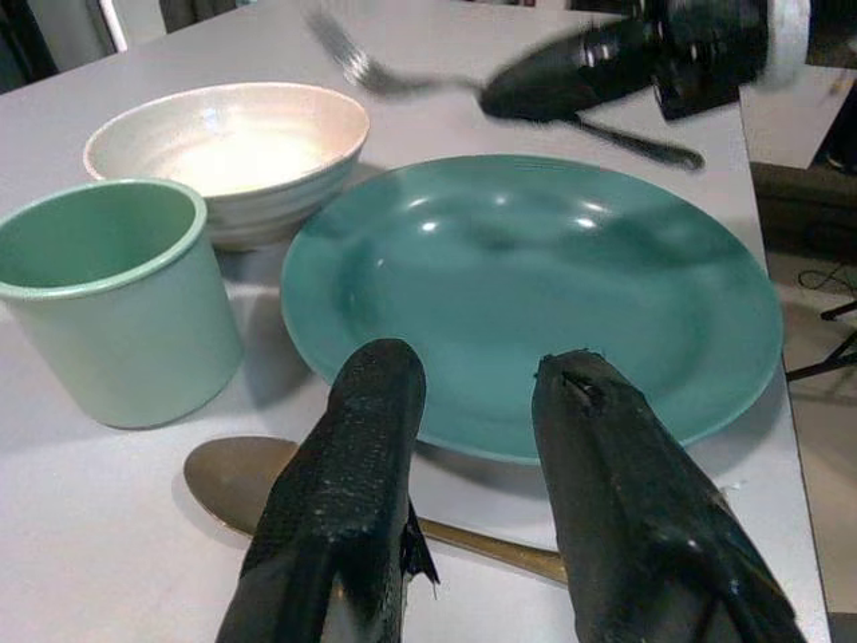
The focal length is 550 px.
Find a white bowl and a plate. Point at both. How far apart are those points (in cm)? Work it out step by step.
White bowl: pixel (269, 150), depth: about 37.7 cm
Plate: pixel (498, 261), depth: about 31.3 cm
Gap across the image: about 17.3 cm
Depth gap = 37.7 - 31.3 = 6.4 cm
Distance = sqrt(gap across the image^2 + depth gap^2) = sqrt(17.3^2 + 6.4^2) = 18.4 cm
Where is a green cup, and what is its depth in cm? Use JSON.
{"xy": [111, 284], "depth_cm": 18.8}
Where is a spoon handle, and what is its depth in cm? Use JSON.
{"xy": [540, 561], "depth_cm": 19.3}
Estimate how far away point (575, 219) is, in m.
0.338
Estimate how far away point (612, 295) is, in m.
0.291
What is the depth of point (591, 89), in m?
0.216
